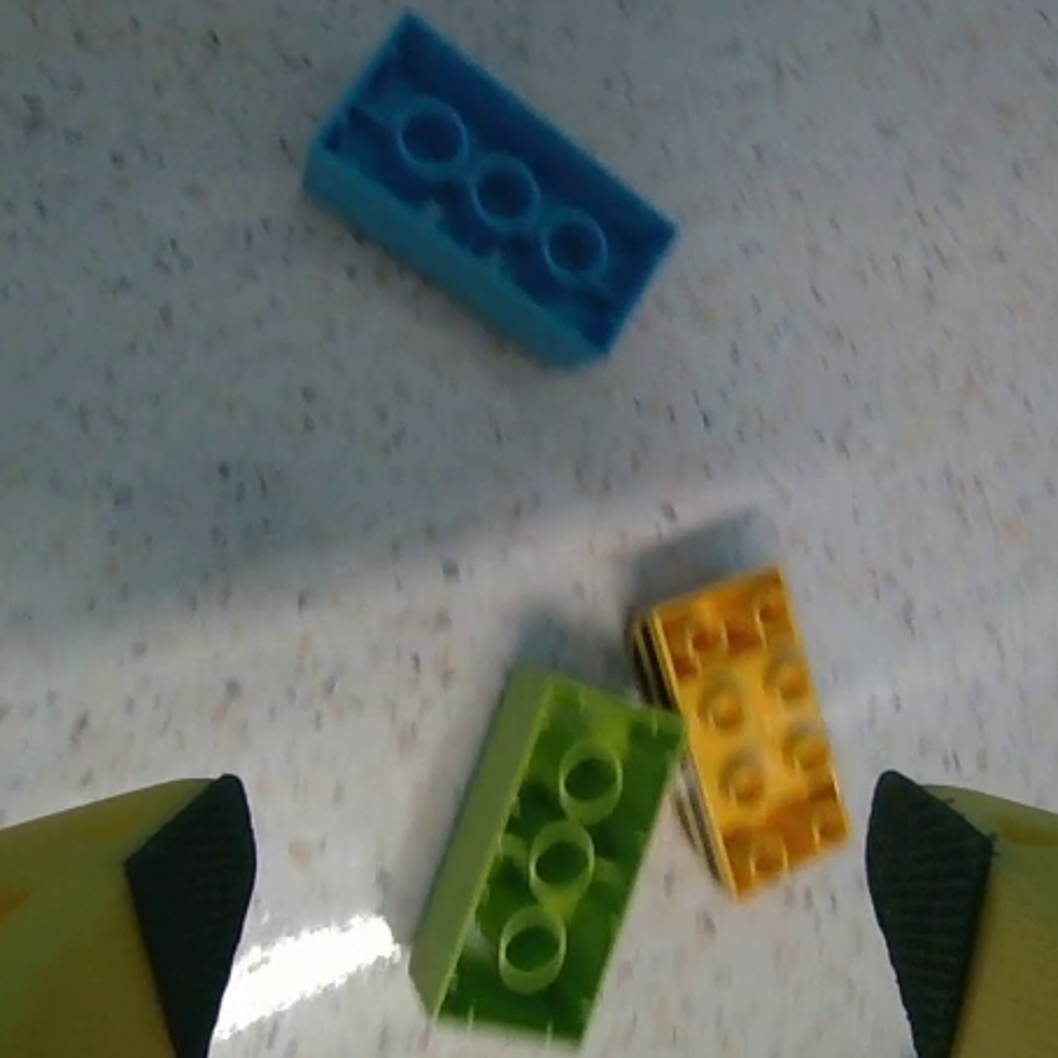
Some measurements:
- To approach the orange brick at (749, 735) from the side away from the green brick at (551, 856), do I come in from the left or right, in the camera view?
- Right
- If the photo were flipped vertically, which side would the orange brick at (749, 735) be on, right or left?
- Right
